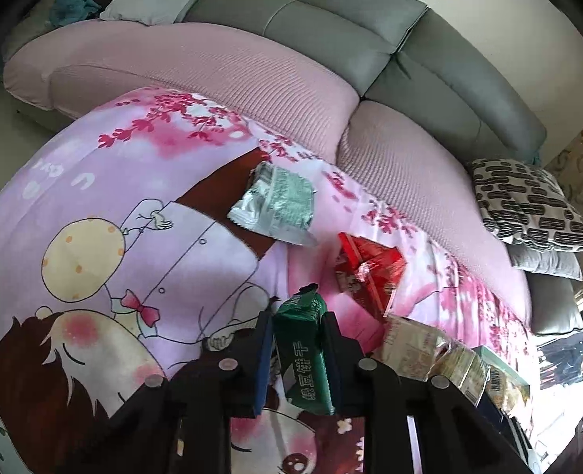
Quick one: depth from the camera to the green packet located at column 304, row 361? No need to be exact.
11cm
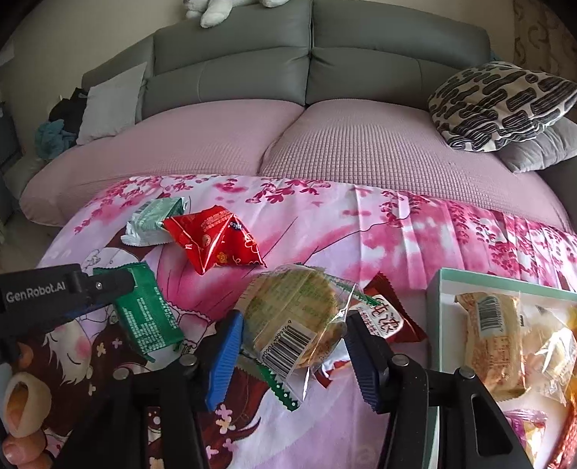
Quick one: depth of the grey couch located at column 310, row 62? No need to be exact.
72cm
